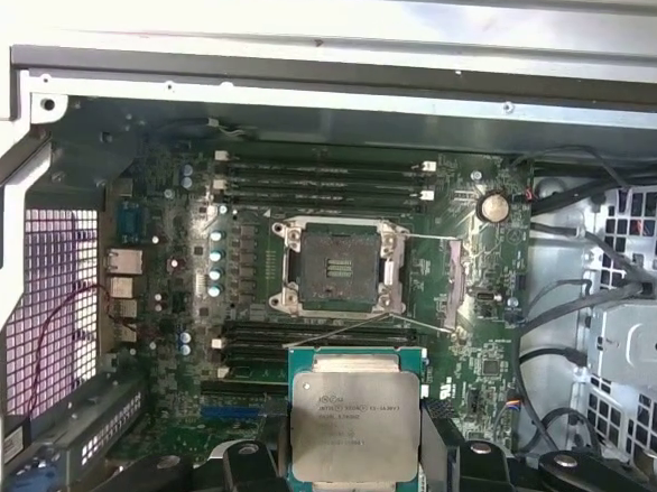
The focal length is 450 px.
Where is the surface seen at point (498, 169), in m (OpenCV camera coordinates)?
(0.129, -0.058, 0.337)

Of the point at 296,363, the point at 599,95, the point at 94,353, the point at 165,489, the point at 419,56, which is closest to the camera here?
the point at 165,489

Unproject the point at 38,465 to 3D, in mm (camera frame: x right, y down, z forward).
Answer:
(-149, 113, 226)

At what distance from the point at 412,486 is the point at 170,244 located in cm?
24.9

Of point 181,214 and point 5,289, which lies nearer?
point 5,289

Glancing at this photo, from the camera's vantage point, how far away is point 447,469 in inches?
4.51

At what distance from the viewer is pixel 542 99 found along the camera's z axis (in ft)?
0.604

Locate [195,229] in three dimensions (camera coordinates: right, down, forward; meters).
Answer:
(-0.100, -0.013, 0.335)

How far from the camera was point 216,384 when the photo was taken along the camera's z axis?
33.9cm

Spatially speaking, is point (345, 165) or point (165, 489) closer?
point (165, 489)

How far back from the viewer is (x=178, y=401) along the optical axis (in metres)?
0.344

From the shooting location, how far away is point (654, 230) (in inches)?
11.71

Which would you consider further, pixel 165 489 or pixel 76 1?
pixel 76 1

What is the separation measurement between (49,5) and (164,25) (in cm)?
8.6

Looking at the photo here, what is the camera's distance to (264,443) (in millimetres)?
119

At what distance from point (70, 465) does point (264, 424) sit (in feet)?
0.557

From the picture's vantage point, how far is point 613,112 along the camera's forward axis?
0.185m

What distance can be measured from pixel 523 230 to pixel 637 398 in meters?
0.139

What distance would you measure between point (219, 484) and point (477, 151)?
0.295 meters

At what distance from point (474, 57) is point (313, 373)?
0.308m

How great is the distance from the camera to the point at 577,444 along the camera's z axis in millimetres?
367

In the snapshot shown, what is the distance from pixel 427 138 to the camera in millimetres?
291

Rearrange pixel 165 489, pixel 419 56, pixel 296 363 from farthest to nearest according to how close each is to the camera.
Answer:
pixel 419 56, pixel 296 363, pixel 165 489
